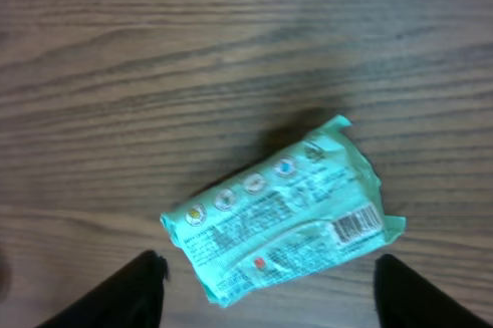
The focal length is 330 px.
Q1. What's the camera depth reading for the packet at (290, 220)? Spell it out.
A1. eighteen centimetres

